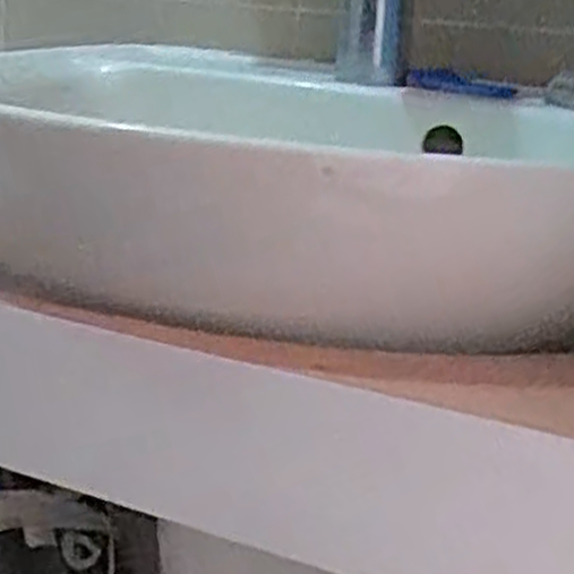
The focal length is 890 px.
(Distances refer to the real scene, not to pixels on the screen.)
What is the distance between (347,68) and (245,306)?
13.24 inches

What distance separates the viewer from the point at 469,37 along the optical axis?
614mm

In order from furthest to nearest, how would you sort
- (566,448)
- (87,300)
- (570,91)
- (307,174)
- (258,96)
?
(258,96), (570,91), (87,300), (307,174), (566,448)

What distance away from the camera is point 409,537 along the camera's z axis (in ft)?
0.99

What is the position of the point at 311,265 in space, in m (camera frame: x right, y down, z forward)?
(0.009, -0.008, 0.334)

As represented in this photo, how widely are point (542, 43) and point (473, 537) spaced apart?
43.5 cm

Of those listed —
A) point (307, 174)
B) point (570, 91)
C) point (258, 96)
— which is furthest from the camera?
point (258, 96)

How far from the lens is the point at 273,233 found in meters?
0.32

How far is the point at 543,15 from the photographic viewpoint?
1.988ft

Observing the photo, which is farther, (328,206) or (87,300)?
(87,300)

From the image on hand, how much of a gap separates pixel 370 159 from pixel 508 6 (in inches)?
14.19

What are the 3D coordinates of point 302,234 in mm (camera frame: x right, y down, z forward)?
(6, -19, 323)

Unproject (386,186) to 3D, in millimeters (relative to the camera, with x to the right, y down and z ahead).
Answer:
(35, -35, 307)

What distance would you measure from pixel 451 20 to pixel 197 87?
186 mm

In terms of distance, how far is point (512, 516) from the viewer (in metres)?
0.28

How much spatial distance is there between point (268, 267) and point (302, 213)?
3.1 cm

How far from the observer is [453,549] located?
296mm

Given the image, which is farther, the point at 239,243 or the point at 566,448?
the point at 239,243

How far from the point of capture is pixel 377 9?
1.915 feet

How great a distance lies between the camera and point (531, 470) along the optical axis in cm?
27.5

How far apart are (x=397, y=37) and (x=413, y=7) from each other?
0.03m

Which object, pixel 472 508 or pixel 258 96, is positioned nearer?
pixel 472 508

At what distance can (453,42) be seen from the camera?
0.61m
